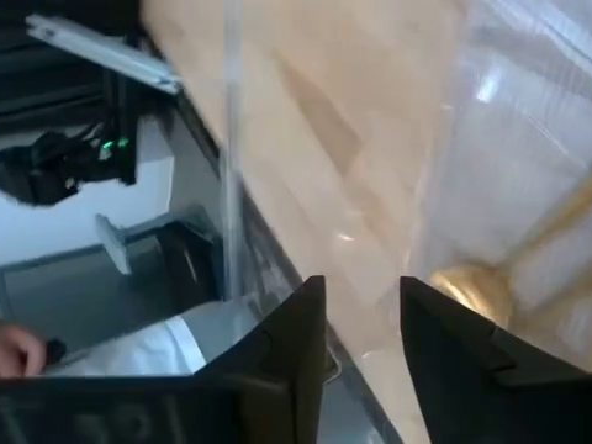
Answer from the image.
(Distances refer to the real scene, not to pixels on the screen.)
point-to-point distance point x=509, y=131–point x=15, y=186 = 598 mm
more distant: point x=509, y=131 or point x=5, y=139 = point x=5, y=139
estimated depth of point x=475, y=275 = 184 mm
